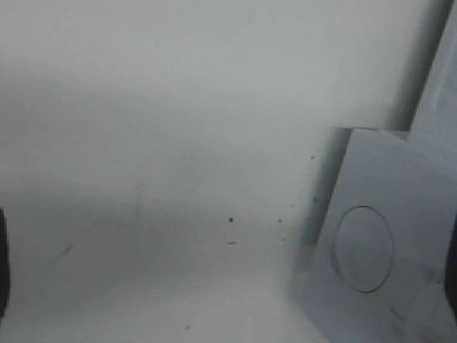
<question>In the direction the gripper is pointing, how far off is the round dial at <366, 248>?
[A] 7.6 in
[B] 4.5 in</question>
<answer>[B] 4.5 in</answer>
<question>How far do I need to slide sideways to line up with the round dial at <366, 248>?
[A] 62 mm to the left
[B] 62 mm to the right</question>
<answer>[B] 62 mm to the right</answer>
